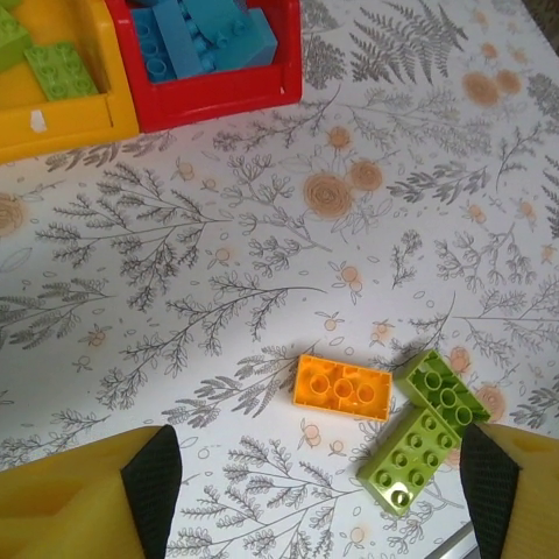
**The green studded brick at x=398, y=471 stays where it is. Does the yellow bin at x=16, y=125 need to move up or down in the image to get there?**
down

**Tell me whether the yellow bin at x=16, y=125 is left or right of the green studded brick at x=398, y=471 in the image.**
left

